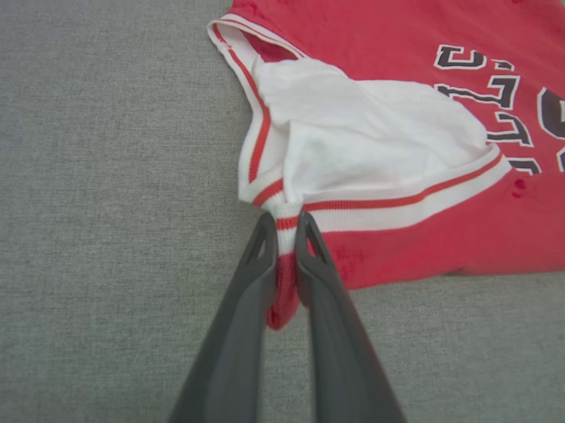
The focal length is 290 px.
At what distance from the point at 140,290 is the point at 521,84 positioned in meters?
0.282

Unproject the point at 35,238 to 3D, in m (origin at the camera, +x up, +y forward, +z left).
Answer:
(-0.013, 0.133, 0.120)

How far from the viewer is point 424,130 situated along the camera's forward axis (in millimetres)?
166

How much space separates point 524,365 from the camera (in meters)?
0.151

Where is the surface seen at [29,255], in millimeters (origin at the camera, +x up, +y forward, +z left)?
(-21, 131, 120)

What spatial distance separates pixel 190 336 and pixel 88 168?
0.101 m

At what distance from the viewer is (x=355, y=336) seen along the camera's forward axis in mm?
62

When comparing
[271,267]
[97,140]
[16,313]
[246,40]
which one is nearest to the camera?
[271,267]

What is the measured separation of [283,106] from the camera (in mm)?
144

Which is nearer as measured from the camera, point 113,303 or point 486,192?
point 113,303

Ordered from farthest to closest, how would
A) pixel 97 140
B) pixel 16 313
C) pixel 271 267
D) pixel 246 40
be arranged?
pixel 246 40 → pixel 97 140 → pixel 16 313 → pixel 271 267

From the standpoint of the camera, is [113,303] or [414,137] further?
[414,137]

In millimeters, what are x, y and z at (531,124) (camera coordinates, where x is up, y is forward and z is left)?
(60, 194, -172)

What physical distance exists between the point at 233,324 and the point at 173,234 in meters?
0.092

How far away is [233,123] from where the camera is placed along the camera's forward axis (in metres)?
0.165

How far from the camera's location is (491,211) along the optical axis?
0.168 m

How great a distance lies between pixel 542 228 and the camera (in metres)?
0.171

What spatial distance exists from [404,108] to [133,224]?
16.7 centimetres

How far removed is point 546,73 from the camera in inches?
8.53

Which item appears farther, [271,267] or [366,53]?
[366,53]

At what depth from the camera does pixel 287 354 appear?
13.6 cm

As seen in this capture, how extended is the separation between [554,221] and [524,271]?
0.041 m

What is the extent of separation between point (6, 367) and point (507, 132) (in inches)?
11.99
